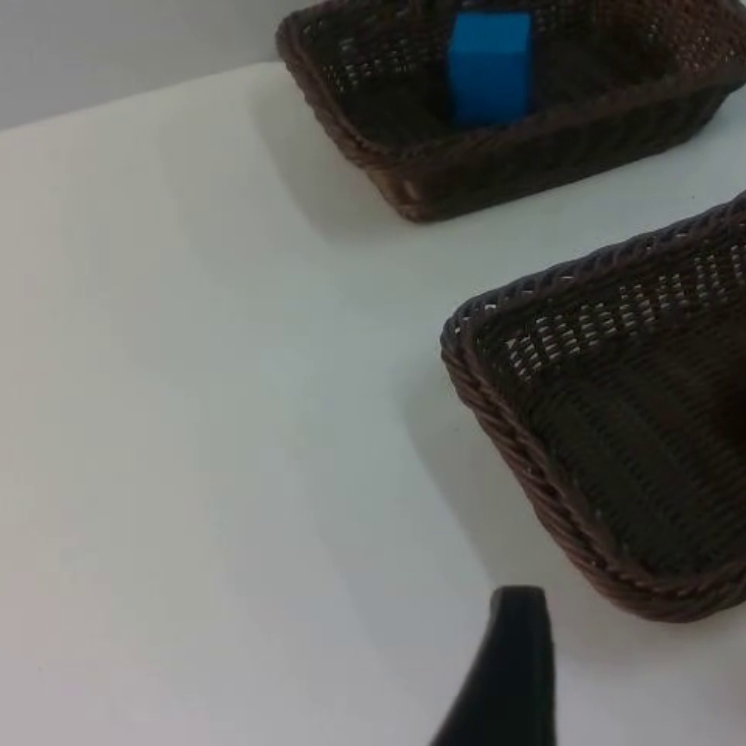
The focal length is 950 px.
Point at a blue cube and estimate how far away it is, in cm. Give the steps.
Pixel: (491, 42)
Endpoints: (448, 69), (530, 69)
Apparent size = 530 − 448 = 82 px
Actual size ≈ 5.3 cm
Distance = focal length × actual size / apparent size = 950 × 5.3 / 82 = 61.4 cm
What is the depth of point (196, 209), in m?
0.623
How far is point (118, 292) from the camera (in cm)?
57.4
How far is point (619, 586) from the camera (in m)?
0.368
